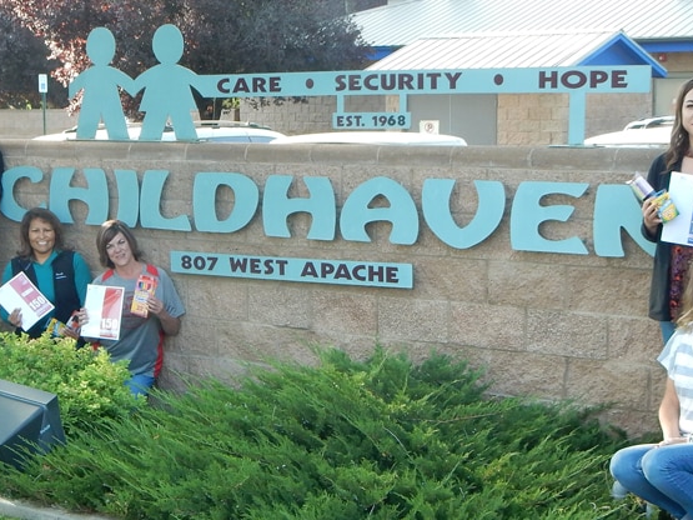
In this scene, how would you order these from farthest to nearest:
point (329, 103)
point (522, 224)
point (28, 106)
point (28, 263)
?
1. point (28, 106)
2. point (329, 103)
3. point (28, 263)
4. point (522, 224)

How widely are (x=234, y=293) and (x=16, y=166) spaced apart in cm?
161

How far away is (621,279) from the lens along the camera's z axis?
215 inches

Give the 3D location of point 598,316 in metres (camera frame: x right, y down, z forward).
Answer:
(1.10, 0.25, 5.53)

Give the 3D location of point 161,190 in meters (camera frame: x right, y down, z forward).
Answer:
(-0.99, -0.37, 6.74)

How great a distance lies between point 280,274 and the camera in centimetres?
639

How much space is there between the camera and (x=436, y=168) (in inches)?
232

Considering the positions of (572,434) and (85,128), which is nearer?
(572,434)

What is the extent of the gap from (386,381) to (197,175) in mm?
1853

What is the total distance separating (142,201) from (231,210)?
56cm

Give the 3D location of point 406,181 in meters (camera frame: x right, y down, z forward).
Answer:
(0.28, -0.37, 5.99)

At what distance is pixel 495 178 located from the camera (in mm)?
5728

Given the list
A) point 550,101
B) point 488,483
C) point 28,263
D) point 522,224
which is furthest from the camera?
point 550,101

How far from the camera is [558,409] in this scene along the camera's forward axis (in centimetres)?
541

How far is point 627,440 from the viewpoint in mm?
5305

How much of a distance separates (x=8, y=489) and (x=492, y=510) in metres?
2.11

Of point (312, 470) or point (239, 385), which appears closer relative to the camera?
point (312, 470)

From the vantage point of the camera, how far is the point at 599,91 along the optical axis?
221 inches

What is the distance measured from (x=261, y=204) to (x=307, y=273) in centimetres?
44

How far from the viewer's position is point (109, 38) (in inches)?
278

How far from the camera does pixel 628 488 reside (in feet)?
14.5

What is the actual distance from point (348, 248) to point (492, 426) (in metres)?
1.47
